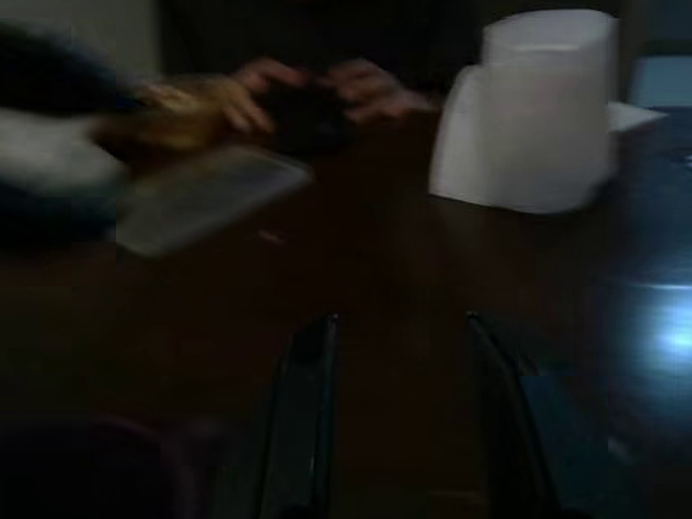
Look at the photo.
Ranking the spot at pixel (178, 451) and the spot at pixel (587, 42) by depth, the farther comes out as the spot at pixel (587, 42).
The straight-line distance between the spot at pixel (587, 42) and the spot at pixel (141, 255) is 31.2 centimeters.
Looking through the camera, the spot at pixel (441, 288) is about 32.2 centimeters away.
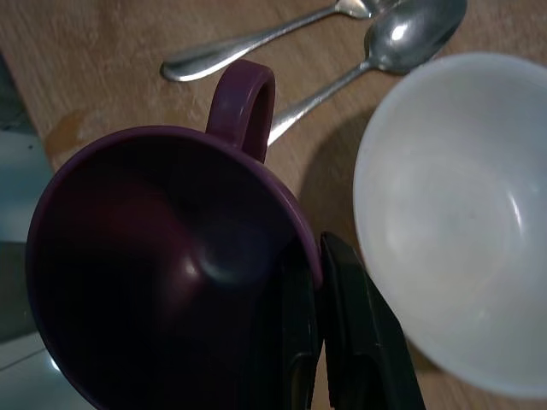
Ranking the spot at pixel (79, 186) and the spot at pixel (214, 249) by depth, the farther comes out as the spot at pixel (214, 249).
The straight-line distance between the spot at pixel (533, 225) and the spot at pixel (79, 186) is 22.3 centimeters.
Looking through the camera, the spot at pixel (249, 15) is about 21.1 centimeters away.
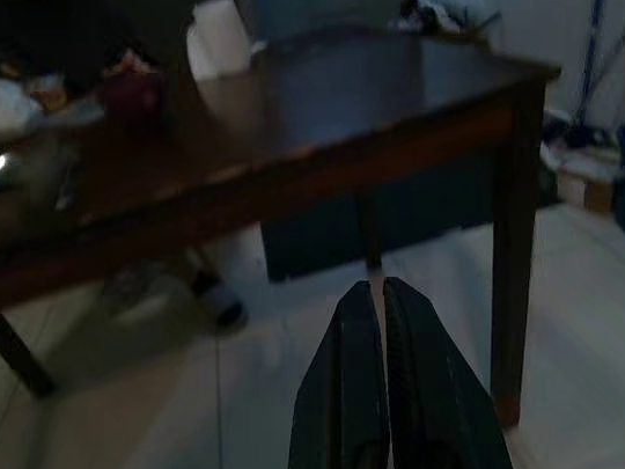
Ranking the spot at pixel (49, 82) and the spot at pixel (457, 371) by depth, the farther comes out as the spot at pixel (49, 82).
The straight-line distance between the spot at pixel (49, 82) and the spot at pixel (244, 220) is 69.4 centimeters.
Looking through the camera, the spot at pixel (244, 220) is about 48.2 centimeters away.
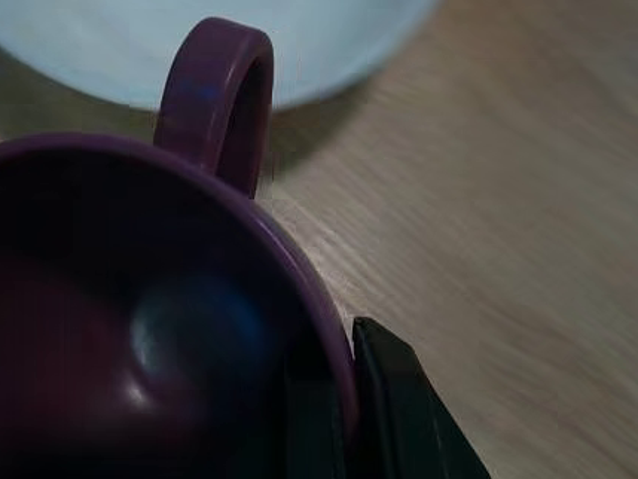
Ranking the spot at pixel (234, 348) and the spot at pixel (506, 23) by depth, the farther comes out as the spot at pixel (506, 23).
The straight-line distance between the spot at pixel (249, 46) and the spot at pixel (506, 23) is 16.3 centimeters.
Looking through the camera, the spot at pixel (106, 281) is about 13.3 centimeters away.
